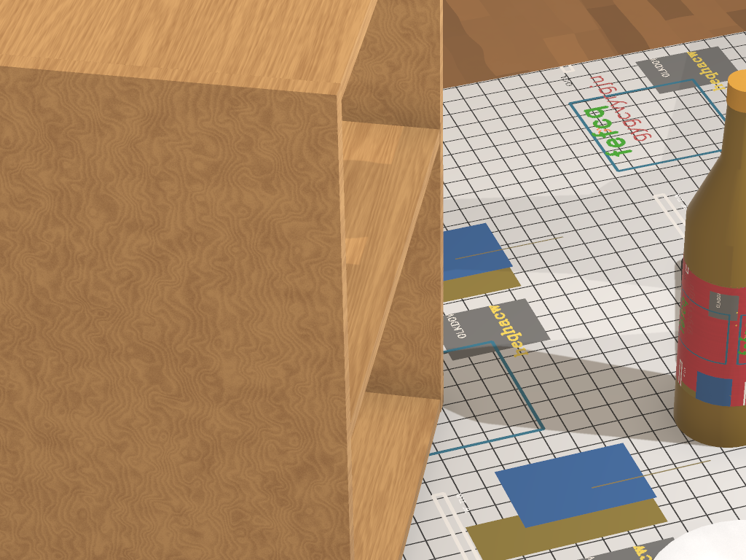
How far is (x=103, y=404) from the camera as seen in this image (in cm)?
165.3

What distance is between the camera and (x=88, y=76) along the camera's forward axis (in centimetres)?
151.0

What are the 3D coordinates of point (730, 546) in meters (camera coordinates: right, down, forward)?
(0.255, 0.190, 1.915)

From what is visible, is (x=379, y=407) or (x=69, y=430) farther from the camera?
(x=379, y=407)

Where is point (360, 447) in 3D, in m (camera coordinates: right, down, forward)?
(-0.009, 0.125, 2.008)

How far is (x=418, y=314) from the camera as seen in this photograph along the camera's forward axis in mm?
2007

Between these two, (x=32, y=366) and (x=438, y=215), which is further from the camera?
(x=438, y=215)

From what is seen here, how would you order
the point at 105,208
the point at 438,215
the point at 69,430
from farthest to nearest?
the point at 438,215, the point at 69,430, the point at 105,208

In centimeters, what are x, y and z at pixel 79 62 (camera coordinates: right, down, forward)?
(-16.6, -12.3, 151.8)

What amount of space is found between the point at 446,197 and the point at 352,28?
754 mm

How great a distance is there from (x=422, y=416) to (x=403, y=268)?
124mm

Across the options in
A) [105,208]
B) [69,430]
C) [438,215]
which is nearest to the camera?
[105,208]

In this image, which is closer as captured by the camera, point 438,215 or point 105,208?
point 105,208

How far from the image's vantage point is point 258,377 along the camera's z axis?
1.62 metres

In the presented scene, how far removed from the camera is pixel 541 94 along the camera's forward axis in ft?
7.93

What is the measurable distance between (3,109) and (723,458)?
2.328ft

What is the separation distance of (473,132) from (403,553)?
551 millimetres

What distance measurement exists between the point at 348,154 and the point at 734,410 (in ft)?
1.18

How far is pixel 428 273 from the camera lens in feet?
6.50

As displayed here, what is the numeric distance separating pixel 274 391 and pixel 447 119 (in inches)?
31.68

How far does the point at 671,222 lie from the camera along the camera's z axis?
2256mm

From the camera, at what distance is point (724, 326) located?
1.95m

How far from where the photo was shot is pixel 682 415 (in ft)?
6.65
